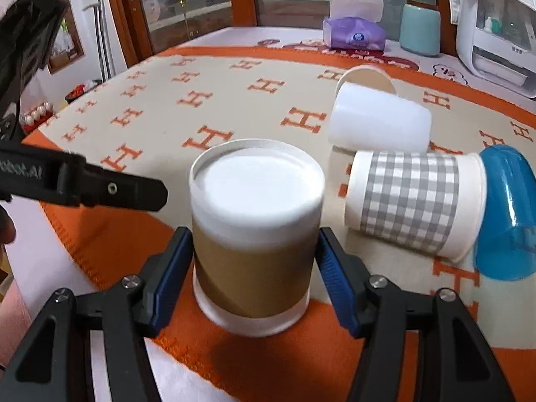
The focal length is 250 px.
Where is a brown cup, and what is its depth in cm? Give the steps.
Pixel: (256, 191)
Edge pixels: (193, 229), (315, 245)
Apparent size = sqrt((315 - 193)**2 + (245 - 229)**2) = 123 px
True size ~ 5.3 cm
Distance = focal length * true size / apparent size = 250 * 5.3 / 123 = 10.8 cm
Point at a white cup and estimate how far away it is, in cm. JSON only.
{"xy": [425, 202], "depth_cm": 11.3}
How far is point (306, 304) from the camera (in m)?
0.124
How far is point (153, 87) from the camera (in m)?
0.435
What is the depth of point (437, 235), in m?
0.110
